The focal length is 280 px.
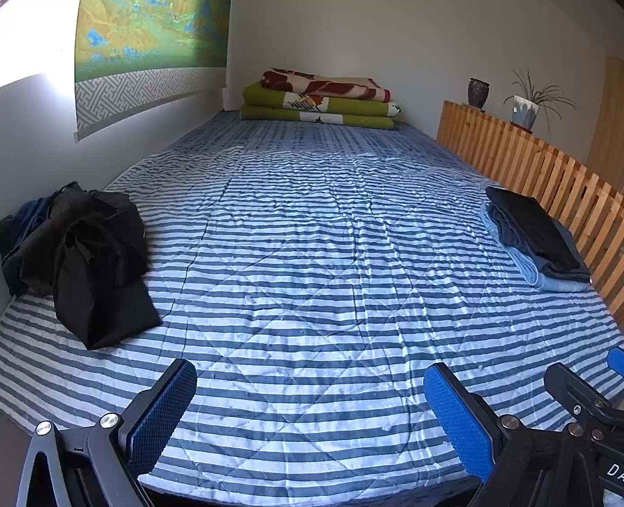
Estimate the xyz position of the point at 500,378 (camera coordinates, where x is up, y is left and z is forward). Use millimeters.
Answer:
(-157, -252, 274)

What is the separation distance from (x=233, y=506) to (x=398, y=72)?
2.170 m

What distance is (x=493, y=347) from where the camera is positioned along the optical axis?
1.032 feet

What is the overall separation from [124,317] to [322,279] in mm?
294

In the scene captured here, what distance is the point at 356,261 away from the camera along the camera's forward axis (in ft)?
1.458

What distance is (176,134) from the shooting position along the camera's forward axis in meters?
1.090

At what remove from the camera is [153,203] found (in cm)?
57.6

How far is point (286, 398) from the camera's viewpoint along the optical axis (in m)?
0.258

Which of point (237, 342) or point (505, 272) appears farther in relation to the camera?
point (505, 272)

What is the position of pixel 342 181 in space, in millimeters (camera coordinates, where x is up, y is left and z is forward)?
(189, -78, 705)

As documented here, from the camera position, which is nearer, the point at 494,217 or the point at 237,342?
the point at 237,342

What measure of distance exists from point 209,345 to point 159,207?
408 mm

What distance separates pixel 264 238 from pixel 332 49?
1.707 m

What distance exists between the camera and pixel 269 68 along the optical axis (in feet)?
5.069

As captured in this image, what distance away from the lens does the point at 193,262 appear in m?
0.423

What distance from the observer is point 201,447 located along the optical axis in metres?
0.202

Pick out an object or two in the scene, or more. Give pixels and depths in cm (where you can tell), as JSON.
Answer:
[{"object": "vase", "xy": [478, 92], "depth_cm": 111.4}, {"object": "striped bed", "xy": [309, 267], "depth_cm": 42.8}, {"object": "slatted wooden rail", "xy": [554, 177]}, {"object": "wall hanging", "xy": [149, 43]}, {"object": "potted plant", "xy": [527, 105]}]

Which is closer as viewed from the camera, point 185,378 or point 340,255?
point 185,378
